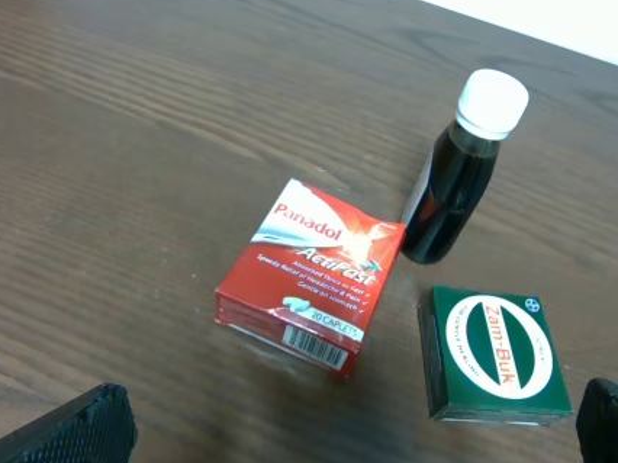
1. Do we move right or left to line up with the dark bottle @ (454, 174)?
My answer: right.
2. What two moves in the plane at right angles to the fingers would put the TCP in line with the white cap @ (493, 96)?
Move the gripper 7.0 cm right and 3.6 cm up.
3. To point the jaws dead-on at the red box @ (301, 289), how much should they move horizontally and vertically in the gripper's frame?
Aligning the claw with the red box @ (301, 289) in the gripper's own frame takes 2.0 cm left and 4.7 cm down.
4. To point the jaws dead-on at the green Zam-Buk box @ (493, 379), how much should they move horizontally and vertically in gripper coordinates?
The in-plane displacement from the gripper axis to the green Zam-Buk box @ (493, 379) amounts to 7.1 cm right and 8.3 cm down.
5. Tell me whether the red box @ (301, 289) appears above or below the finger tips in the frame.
The red box @ (301, 289) appears above the finger tips in the frame.
